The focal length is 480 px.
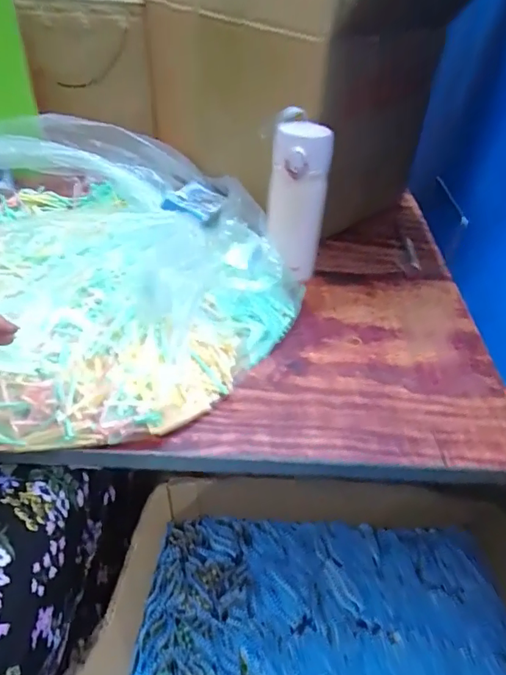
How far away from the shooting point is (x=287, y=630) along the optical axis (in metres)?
0.547

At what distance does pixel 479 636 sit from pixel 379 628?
0.112 meters

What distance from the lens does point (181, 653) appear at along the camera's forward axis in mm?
519

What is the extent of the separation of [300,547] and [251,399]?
257mm

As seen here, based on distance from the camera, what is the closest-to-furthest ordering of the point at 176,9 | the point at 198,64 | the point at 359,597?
the point at 359,597
the point at 176,9
the point at 198,64

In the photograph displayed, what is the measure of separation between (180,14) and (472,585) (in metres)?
0.841

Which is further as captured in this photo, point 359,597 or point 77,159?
point 77,159

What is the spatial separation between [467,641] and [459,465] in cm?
26.4

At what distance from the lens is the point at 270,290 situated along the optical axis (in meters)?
0.525

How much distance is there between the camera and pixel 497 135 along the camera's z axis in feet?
2.030

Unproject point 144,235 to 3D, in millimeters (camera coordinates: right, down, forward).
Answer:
(-131, -124, 578)

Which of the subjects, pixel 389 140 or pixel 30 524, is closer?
pixel 30 524

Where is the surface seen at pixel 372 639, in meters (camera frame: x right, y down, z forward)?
(0.136, 0.345, 0.543)

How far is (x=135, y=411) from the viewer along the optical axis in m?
0.419

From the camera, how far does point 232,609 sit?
21.80 inches

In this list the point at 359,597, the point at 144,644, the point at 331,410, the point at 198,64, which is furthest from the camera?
the point at 198,64

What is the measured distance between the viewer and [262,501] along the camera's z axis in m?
0.616

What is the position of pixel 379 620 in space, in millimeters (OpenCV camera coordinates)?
(149, 332, 557)

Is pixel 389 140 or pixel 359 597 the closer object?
pixel 359 597

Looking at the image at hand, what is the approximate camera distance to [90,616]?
1.851 feet

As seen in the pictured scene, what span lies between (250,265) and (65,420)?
250 mm

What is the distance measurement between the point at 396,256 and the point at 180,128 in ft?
2.040

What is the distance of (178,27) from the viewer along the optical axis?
70.0cm
